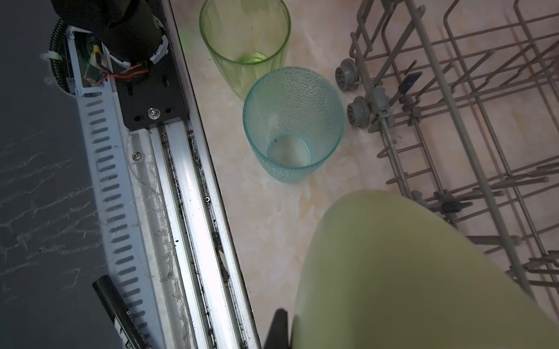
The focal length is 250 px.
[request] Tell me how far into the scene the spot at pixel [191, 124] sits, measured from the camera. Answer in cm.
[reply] The depth is 31.3 cm.
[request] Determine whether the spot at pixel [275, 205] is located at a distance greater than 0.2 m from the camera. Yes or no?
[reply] Yes
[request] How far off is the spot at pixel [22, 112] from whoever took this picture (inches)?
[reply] I'd estimate 12.2 in.
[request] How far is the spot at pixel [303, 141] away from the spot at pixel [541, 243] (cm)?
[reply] It's about 31.9 cm.
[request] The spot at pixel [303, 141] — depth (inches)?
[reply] I'd estimate 11.9 in.
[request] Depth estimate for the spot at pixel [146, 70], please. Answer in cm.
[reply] Estimated at 31.0 cm.
